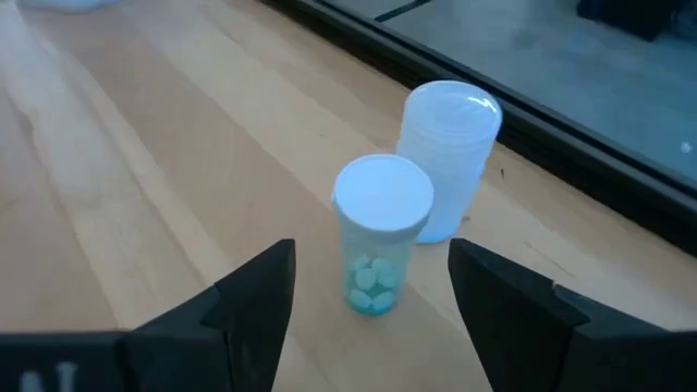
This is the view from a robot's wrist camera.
**Is the spot at pixel (542, 63) nearer than 110 in to the camera or not?**
Yes.

**Please report the distance between the lens and the spot at pixel (518, 134). Report lengths in inches.**
I'd estimate 7.4 in.

**How far away does the spot at pixel (685, 330) sit from the point where this was shot? Report lengths in inches.**
It's 5.2 in away.

